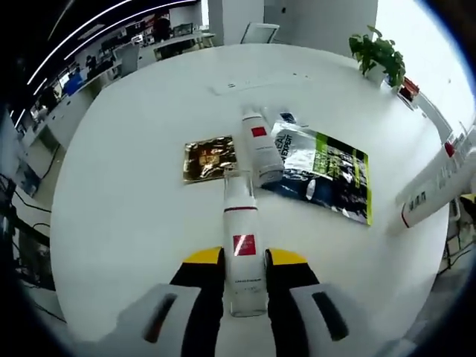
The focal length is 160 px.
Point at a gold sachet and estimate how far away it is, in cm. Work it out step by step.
Position in the image: (211, 158)
Edges: (183, 163), (235, 155)
Size in pixels = √((235 - 183)² + (163 - 155)²) = 53 px
True size ≈ 6.5 cm
Distance = focal length · true size / size in pixels = 160 · 6.5 / 53 = 19.6 cm
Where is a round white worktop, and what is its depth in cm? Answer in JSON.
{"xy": [133, 163], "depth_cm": 19.0}
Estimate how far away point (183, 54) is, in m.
0.575
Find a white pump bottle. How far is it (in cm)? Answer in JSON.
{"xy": [242, 249], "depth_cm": 9.9}
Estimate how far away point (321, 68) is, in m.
0.439
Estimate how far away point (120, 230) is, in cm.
13.7
